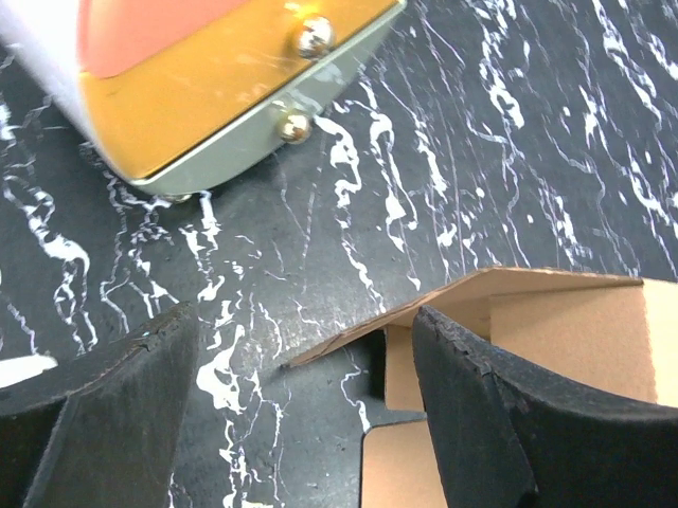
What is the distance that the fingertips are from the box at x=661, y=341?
135 mm
